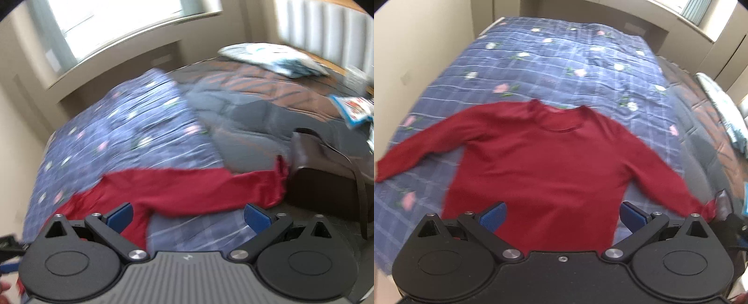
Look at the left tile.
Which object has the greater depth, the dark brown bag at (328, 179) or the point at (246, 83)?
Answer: point at (246, 83)
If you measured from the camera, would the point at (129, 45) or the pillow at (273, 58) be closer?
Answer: pillow at (273, 58)
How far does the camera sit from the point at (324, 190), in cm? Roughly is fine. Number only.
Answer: 26
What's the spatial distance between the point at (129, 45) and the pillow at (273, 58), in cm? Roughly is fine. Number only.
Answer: 119
